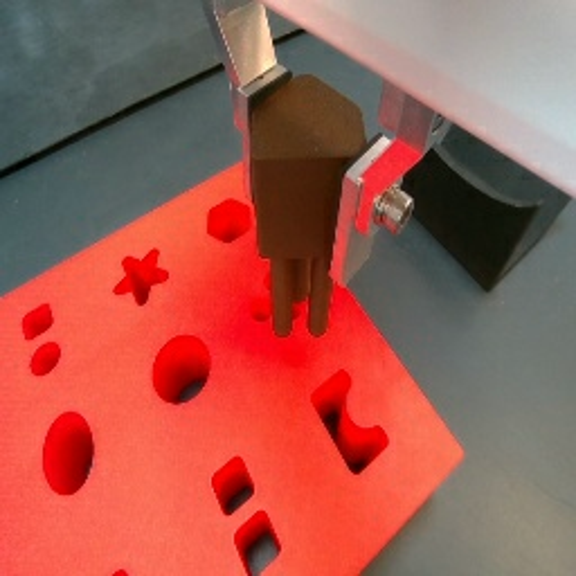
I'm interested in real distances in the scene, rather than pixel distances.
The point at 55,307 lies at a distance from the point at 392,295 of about 253 millimetres.
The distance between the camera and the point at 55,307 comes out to 236 millimetres.
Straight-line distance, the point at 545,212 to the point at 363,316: 177 millimetres.
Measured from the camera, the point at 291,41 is 486 millimetres away.
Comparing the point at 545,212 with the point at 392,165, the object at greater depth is the point at 545,212.
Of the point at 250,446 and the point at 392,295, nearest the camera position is the point at 250,446.
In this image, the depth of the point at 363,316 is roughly 227 millimetres.
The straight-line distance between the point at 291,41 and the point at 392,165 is 448 millimetres.
